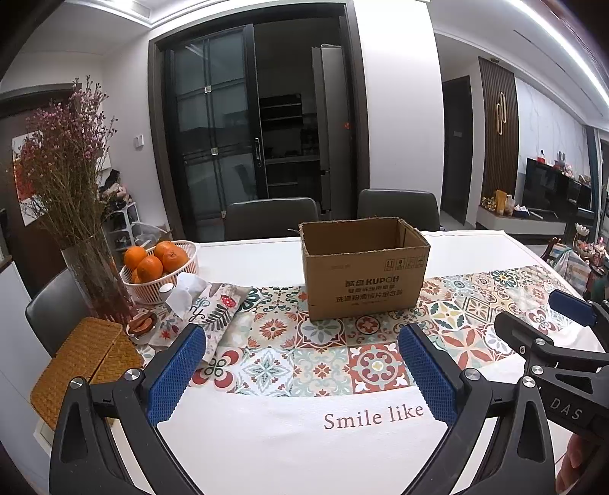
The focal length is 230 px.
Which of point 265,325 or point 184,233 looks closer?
point 265,325

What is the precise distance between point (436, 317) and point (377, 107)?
4.580ft

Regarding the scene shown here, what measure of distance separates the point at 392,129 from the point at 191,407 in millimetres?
1691

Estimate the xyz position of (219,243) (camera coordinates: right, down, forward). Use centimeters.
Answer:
(-30.7, -5.9, 83.5)

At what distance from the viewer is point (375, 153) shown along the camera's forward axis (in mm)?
1399

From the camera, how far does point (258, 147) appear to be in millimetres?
1499

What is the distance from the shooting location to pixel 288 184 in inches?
71.93

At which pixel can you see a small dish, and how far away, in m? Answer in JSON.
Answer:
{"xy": [142, 324], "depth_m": 0.419}

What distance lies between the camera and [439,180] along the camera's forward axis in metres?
1.455

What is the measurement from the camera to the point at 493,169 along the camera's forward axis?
6.487 feet

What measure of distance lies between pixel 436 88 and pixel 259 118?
129.4cm

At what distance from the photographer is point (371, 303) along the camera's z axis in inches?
17.15

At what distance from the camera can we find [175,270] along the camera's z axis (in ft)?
1.702

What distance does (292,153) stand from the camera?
1709mm

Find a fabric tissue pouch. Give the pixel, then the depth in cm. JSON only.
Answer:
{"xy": [202, 301], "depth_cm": 42.4}

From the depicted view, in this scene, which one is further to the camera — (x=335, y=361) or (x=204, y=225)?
(x=204, y=225)

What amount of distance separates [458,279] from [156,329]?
0.738 meters

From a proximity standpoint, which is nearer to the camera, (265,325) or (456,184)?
(265,325)

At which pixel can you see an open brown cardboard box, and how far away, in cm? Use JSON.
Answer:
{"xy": [364, 269], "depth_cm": 39.2}

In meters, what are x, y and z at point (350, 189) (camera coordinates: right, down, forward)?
(0.382, -0.544, 1.748)
